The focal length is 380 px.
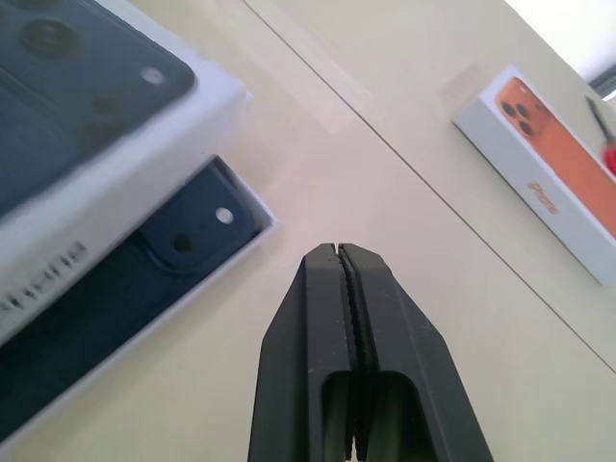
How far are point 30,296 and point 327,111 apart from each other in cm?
19.4

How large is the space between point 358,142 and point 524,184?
156mm

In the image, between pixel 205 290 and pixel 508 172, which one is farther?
pixel 508 172

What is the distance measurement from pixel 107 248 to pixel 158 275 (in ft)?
0.064

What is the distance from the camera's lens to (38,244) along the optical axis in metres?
0.099

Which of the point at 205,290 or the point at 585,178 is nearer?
the point at 205,290

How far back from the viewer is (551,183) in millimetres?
296

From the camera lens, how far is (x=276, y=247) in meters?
0.183

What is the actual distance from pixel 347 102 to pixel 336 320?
223mm

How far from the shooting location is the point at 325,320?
65 millimetres

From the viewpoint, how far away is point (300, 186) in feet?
0.679

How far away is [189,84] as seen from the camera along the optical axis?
0.137 m

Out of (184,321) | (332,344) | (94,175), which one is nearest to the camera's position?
(332,344)

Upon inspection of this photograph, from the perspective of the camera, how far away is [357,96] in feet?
0.883

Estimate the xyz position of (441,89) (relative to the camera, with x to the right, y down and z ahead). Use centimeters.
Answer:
(12.0, -12.2, 32.8)

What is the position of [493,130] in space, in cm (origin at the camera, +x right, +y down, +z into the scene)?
(15.1, -7.9, 29.9)

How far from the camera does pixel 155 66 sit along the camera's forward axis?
133 millimetres

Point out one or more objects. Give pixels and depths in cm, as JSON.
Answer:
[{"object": "white box", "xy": [253, 234], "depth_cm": 15.6}, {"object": "phone", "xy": [145, 269], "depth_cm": 13.5}]
